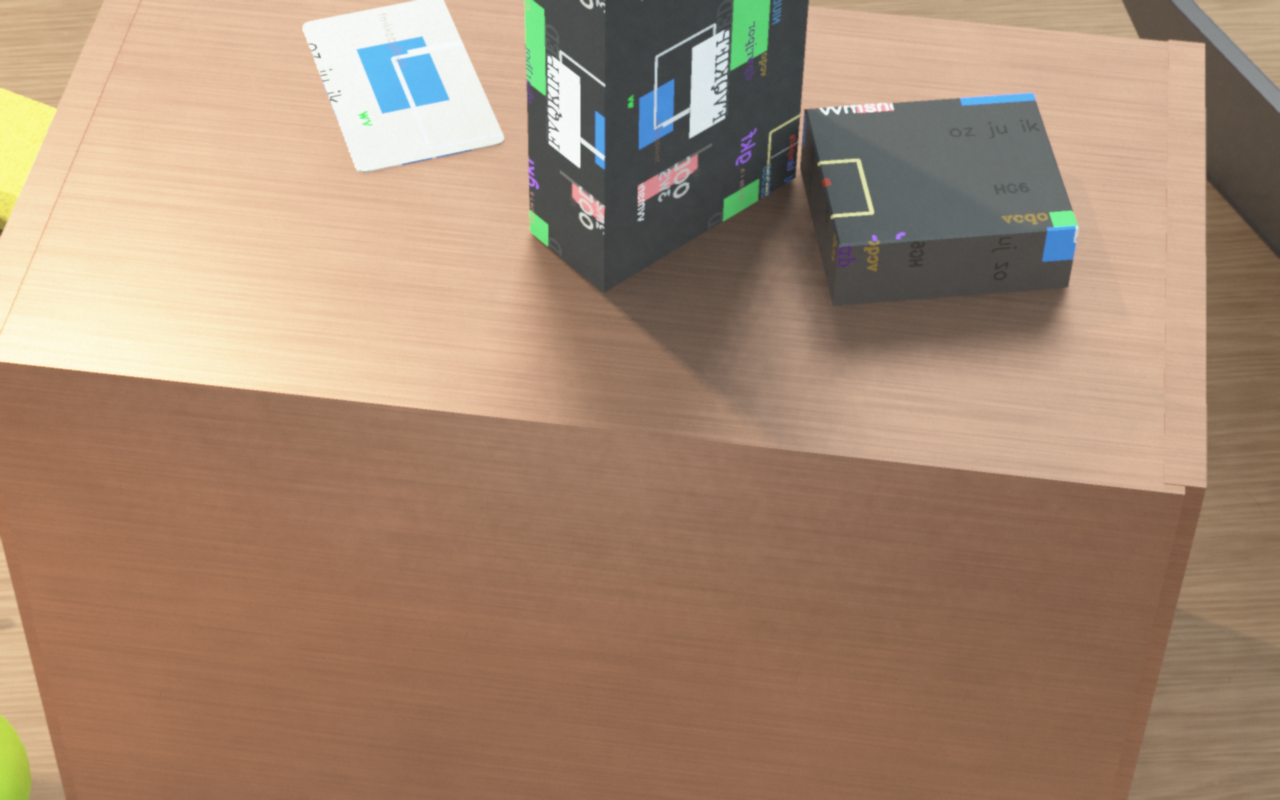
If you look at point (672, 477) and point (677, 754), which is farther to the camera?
point (677, 754)

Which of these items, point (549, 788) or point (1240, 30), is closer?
point (549, 788)

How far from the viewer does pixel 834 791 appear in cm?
99.5

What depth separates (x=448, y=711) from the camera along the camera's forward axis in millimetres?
993

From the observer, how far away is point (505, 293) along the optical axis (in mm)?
909

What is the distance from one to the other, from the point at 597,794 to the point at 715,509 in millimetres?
176

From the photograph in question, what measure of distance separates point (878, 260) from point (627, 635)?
6.36 inches

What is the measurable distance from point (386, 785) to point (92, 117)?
10.85 inches

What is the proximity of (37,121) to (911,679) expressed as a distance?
636 mm

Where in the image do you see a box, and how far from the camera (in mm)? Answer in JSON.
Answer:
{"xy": [936, 199], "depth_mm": 901}

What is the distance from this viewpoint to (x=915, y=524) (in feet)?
2.889

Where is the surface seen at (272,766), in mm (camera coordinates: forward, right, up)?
(1035, -141, -140)

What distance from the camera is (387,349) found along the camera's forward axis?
0.891 meters

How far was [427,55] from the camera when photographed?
3.253ft

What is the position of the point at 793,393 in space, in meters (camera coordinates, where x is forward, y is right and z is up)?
(0.880, 0.050, 0.002)

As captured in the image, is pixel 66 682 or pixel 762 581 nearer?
pixel 762 581

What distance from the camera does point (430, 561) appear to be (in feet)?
3.051

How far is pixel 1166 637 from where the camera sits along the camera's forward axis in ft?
2.985
